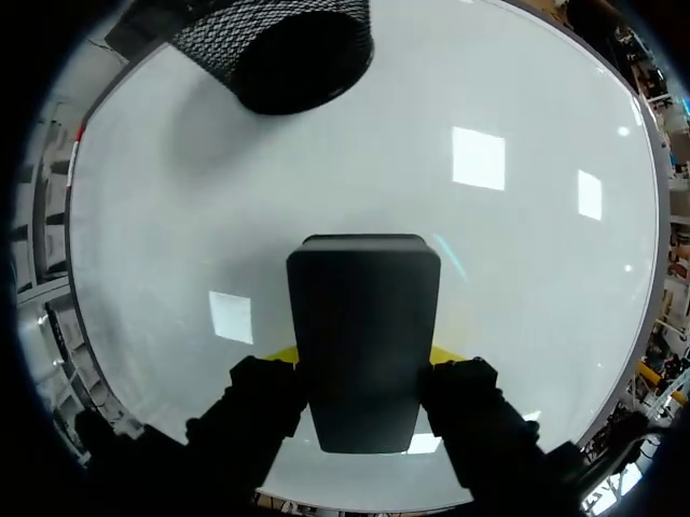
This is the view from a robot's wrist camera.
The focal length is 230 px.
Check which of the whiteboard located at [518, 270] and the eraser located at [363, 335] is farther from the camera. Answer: the whiteboard
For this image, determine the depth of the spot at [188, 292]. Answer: approx. 4.5 inches
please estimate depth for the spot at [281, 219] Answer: approx. 4.0 inches
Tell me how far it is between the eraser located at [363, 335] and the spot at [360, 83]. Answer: approx. 4.5 inches
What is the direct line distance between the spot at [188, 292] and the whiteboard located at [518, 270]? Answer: approx. 7.7 inches
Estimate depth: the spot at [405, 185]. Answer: approx. 3.8 inches
